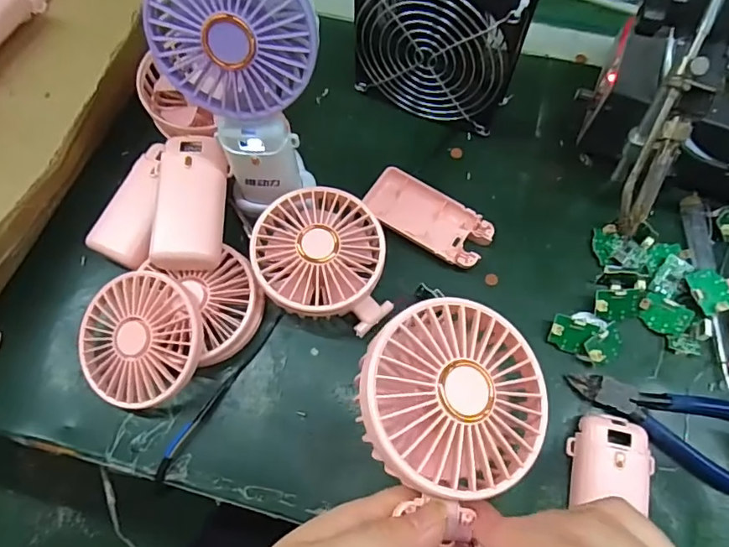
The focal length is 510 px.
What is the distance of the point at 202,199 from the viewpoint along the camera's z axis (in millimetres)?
342

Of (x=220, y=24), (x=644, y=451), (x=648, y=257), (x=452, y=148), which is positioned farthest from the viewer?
(x=452, y=148)

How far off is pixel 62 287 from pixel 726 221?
0.487 metres

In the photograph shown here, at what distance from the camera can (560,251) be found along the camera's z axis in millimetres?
377

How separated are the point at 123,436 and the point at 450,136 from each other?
32.9 cm

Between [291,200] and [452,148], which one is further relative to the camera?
[452,148]

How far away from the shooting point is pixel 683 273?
1.183 feet

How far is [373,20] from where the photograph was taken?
36.5cm

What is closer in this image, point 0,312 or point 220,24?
point 220,24

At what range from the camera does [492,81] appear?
372 millimetres

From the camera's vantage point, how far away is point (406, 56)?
37.8 centimetres

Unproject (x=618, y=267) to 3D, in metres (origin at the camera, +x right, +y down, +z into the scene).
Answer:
(0.179, -0.004, 0.358)

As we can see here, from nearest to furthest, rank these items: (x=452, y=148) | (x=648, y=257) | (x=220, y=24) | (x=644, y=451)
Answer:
(x=220, y=24), (x=644, y=451), (x=648, y=257), (x=452, y=148)

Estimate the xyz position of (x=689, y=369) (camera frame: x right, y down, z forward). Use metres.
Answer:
(0.220, 0.065, 0.343)

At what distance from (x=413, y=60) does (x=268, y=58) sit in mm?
145

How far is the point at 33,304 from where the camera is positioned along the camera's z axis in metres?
0.371

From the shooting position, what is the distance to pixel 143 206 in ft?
1.217

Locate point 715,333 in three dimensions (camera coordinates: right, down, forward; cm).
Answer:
(23.8, 4.1, 34.4)

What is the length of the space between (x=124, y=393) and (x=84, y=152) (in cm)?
18.6

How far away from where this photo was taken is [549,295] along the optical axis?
36.5 cm

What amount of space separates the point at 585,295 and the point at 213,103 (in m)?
0.277

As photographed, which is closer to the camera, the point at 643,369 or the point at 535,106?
the point at 643,369

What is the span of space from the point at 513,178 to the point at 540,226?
46mm
